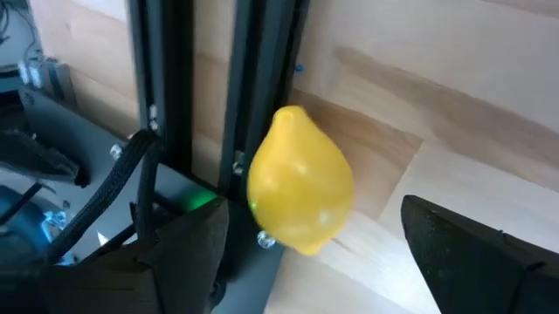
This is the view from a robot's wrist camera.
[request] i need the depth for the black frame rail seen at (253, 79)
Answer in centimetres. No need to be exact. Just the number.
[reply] 12
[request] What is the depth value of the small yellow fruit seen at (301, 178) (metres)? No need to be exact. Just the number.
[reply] 0.11
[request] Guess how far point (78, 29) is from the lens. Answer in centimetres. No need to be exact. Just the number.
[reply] 17
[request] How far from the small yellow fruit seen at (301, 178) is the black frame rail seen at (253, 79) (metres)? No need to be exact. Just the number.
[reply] 0.05
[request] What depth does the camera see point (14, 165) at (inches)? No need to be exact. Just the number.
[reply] 8
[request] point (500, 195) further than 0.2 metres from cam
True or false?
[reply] False
